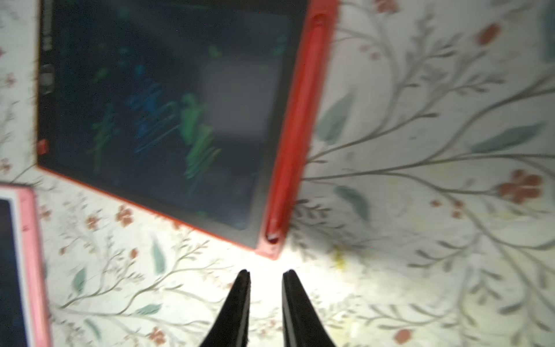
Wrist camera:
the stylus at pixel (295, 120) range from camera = 4in
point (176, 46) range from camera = 5in
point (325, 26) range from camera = 4in
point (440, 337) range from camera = 4in
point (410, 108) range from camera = 4in
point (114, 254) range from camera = 6in
